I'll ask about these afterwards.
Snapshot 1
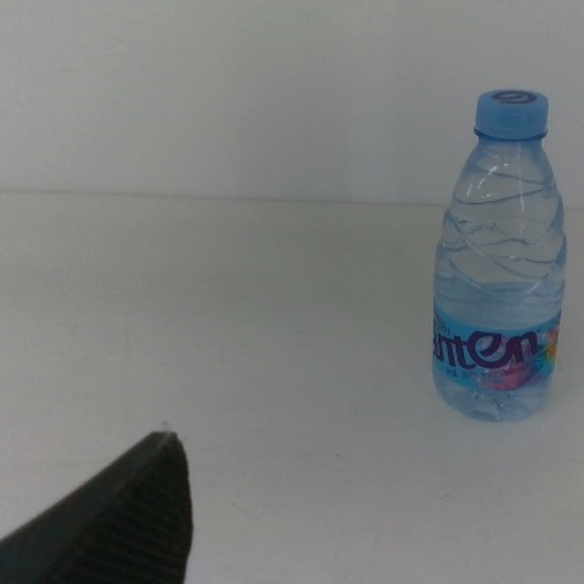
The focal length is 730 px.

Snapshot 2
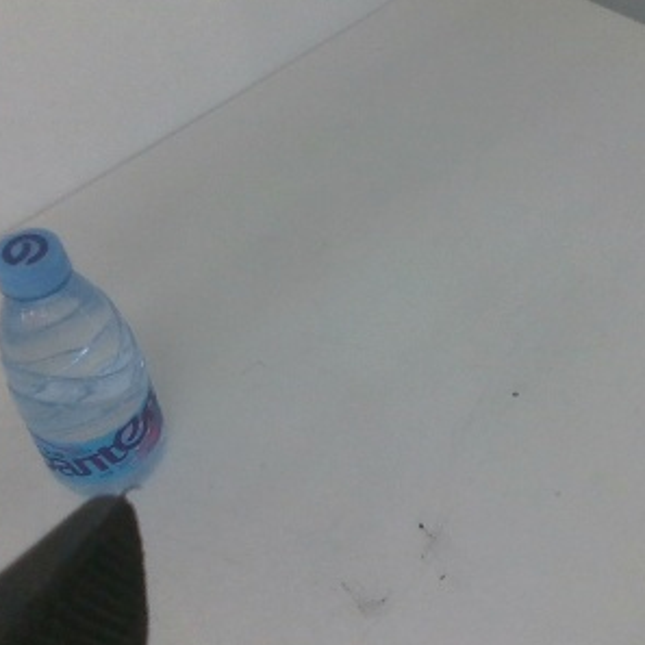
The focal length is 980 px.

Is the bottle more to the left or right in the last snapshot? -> Left
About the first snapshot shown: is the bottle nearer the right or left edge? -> Right
